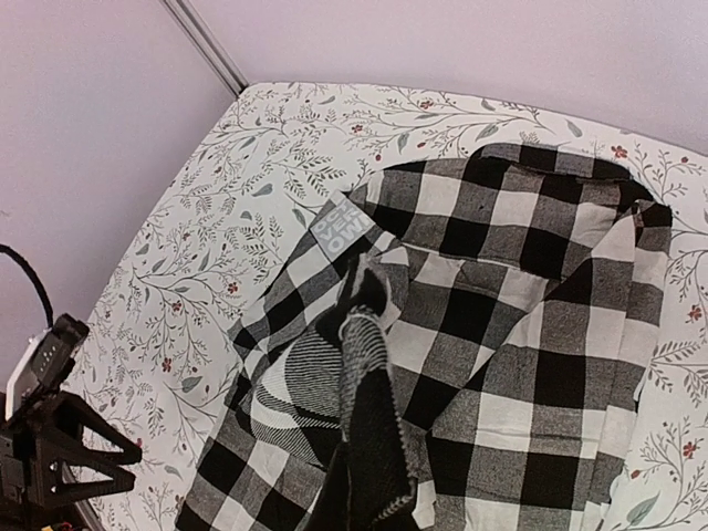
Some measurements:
For this image, determine the depth of the point at <584, 391>. Use m. No need to be exact. Leave out the unit. 0.23
Which is closer to where the photo was taken from, the point at <104, 156> or the point at <40, 193>? point at <40, 193>
Guess how far the point at <186, 448> is from the lens. Use m. No need to be exact. Leave out the unit. 0.34
If I'm looking through this camera, how far away is the point at <128, 468> (m)? No need to be exact. Leave out the unit. 0.35
how far apart the point at <128, 468> and the point at <431, 298>
Use m. No need to be exact. Leave out the unit. 0.40
At what distance from the camera does the point at <337, 144> appear (m)? No need to be exact. Leave out the unit. 0.46
From where this photo was taken, how far away is the point at <431, 298> (m)? No need to be exact. Leave out the unit. 0.32
